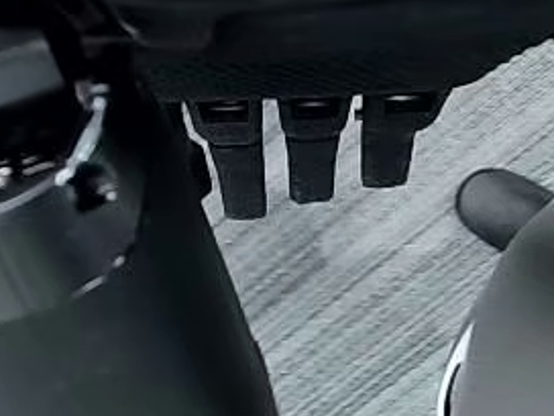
[INFO] the point at (251, 361) depth: 8.1 cm
[INFO] viewer distance to the point at (172, 192): 6.7 cm
[INFO] the point at (440, 243) distance from lens: 56.9 cm
[INFO] excess range of the point at (369, 319) relative to the point at (121, 174): 51.1 cm
